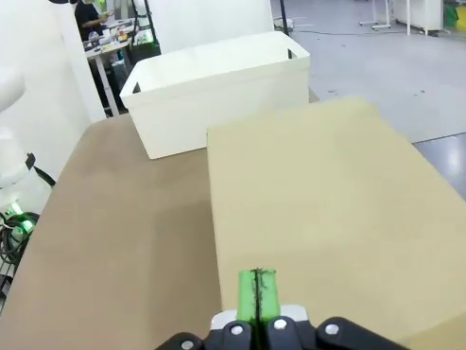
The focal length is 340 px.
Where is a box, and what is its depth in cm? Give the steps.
Location: (180, 93)
Edge pixels: (131, 113), (308, 71)
Apparent size = √((308 − 131)² + (113 − 71)²) = 182 px
Real size ≈ 32.9 cm
Distance from the camera = focal length × real size / apparent size = 340 × 32.9 / 182 = 61.5 cm
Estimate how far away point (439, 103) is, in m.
2.671
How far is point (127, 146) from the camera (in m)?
0.721
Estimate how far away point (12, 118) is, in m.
1.428
